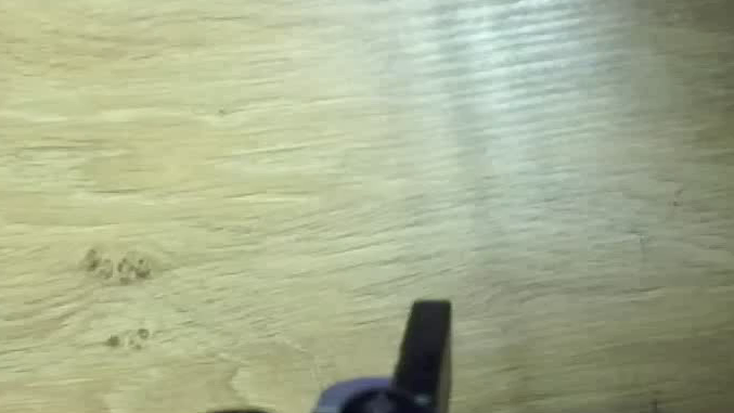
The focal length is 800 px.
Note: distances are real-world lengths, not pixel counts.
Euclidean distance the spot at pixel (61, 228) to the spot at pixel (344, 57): 4.9 in
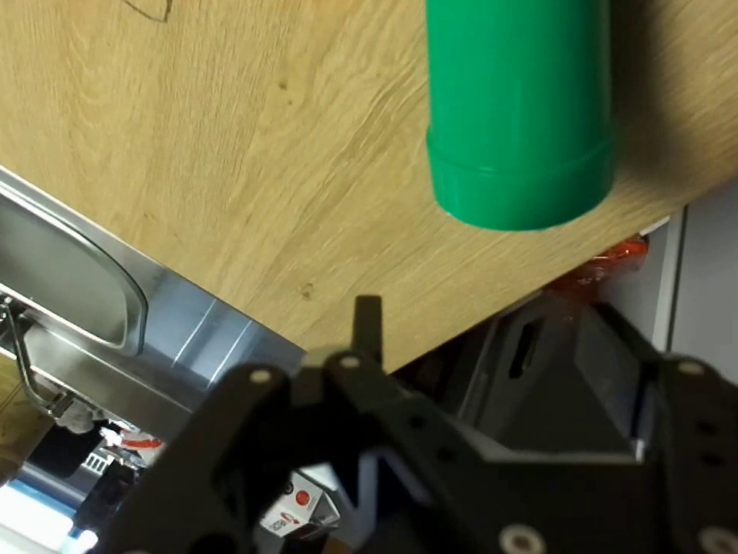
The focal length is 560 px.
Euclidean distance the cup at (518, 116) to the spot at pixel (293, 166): 7.9 in
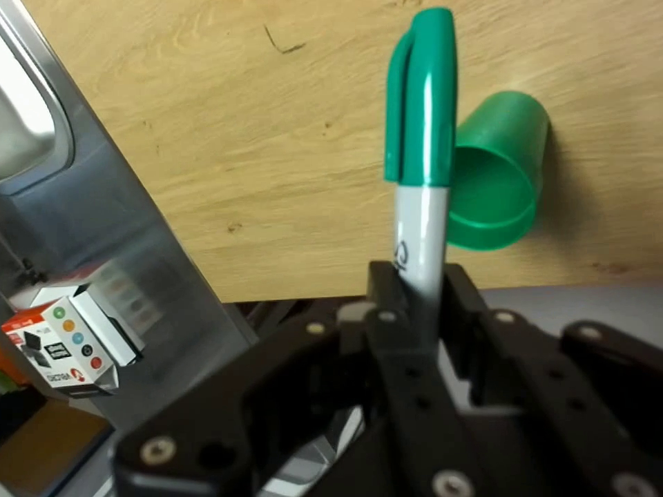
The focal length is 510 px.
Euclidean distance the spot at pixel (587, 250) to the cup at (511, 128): 6.3 in
